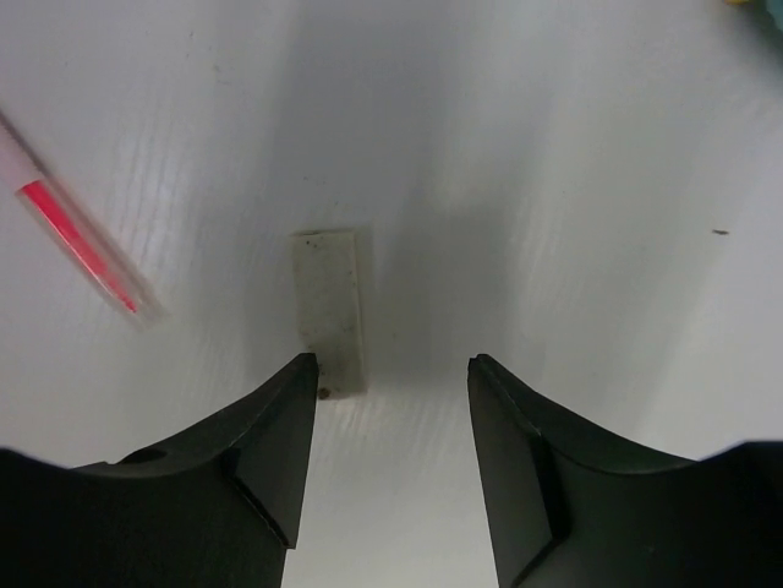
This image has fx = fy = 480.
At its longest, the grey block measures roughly 2.1 in.
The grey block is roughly 0.8 in across.
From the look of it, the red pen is 5.8 in from the camera.
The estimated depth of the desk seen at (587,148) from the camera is 6.0 in.
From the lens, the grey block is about 6.0 in away.
